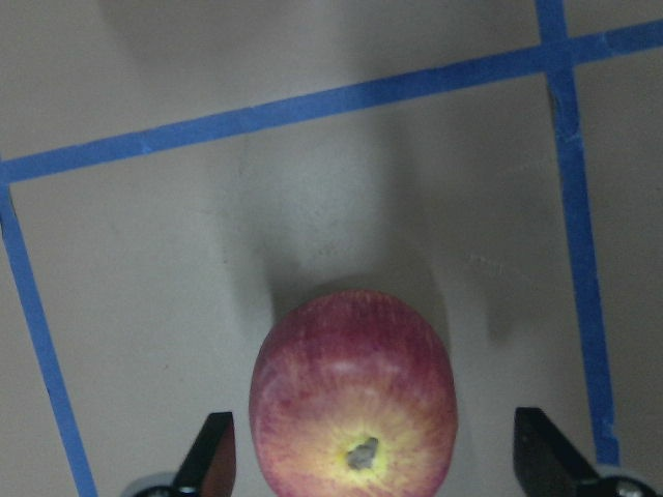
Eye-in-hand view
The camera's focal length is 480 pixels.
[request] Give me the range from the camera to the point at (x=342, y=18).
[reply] The depth is 186 mm.
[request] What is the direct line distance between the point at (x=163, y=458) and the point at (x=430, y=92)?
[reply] Somewhere around 201 mm.
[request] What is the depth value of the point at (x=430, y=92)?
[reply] 188 mm.
